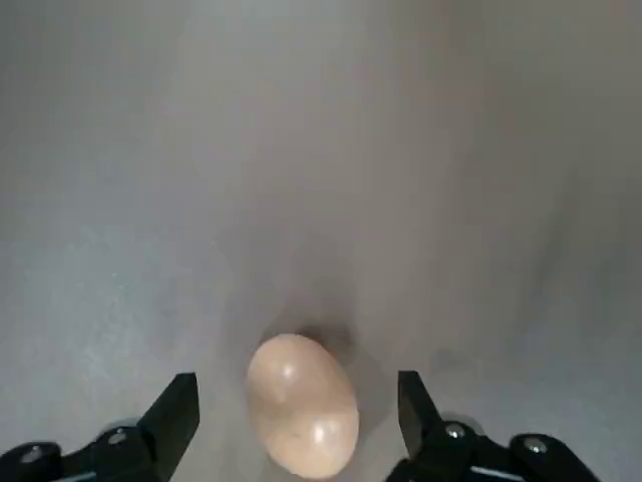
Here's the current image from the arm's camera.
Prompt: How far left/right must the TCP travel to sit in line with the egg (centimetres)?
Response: 0.1 cm to the right, more or less.

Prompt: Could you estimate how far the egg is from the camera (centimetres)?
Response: 14.3 cm from the camera.

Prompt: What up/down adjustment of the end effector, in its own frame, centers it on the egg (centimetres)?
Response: Jog 0.4 cm down.

